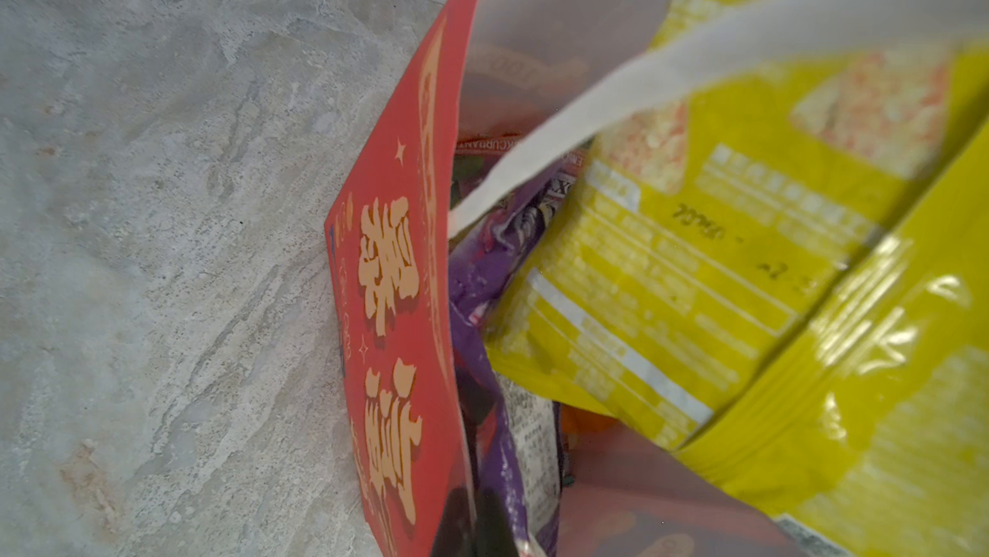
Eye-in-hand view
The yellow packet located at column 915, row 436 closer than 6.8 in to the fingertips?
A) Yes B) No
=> A)
